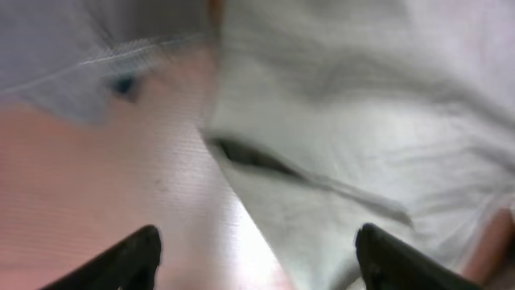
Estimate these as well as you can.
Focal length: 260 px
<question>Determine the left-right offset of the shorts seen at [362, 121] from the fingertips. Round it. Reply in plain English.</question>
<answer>Best guess: 8 cm to the right.</answer>
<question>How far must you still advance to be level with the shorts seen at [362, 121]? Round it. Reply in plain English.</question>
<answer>Approximately 13 cm.</answer>
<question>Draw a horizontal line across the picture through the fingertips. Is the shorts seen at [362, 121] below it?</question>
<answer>No.</answer>
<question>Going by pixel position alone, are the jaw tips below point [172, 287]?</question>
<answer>No.</answer>
